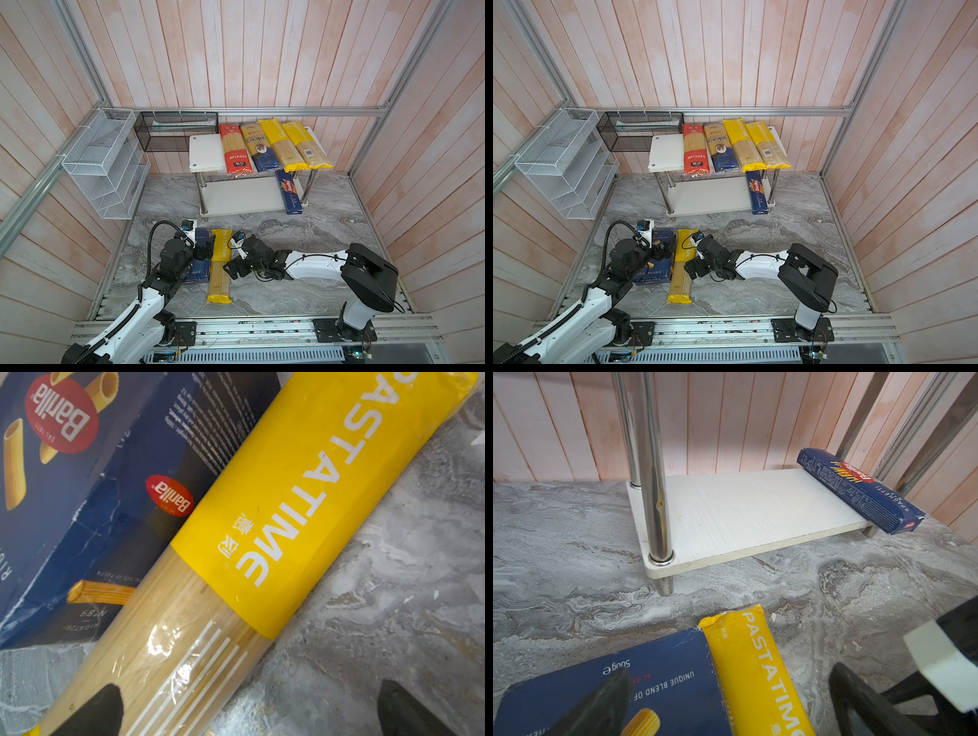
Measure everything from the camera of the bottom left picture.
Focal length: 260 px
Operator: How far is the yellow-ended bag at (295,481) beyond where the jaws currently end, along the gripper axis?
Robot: about 6.7 cm
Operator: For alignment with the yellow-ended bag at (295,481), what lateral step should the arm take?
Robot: right by 2.6 cm
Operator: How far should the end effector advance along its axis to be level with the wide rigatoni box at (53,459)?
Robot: about 8.2 cm
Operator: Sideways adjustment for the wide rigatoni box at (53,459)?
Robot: left by 10.0 cm
